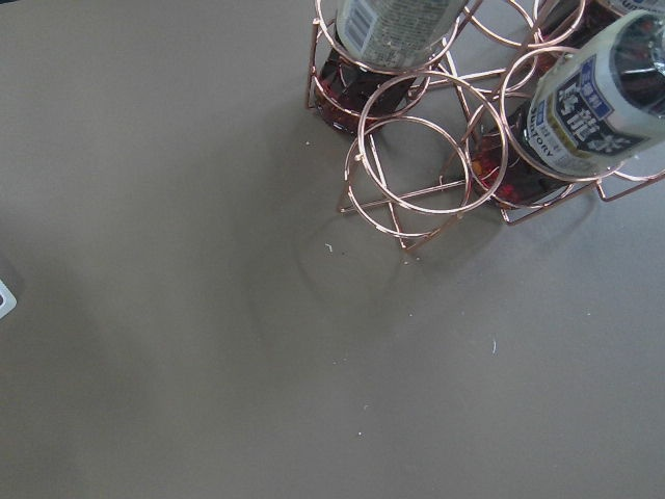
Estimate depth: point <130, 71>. Approx. 38.3 centimetres.
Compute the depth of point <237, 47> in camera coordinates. Approx. 39.7 centimetres.
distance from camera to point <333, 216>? Approx. 38.0 centimetres.
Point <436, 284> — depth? Approx. 37.9 centimetres.
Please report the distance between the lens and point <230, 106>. Approx. 38.7 centimetres.
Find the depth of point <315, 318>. Approx. 36.3 centimetres.
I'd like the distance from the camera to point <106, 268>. Approx. 35.4 centimetres.
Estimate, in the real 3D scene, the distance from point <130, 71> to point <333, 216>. Approx. 19.8 centimetres.
